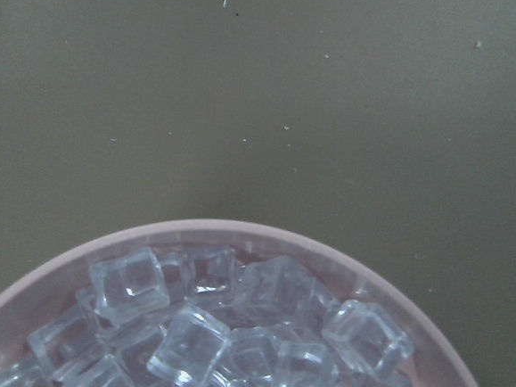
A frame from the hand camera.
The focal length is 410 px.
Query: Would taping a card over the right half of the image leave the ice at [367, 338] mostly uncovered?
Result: no
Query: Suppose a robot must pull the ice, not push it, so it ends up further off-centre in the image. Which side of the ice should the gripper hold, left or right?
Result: right
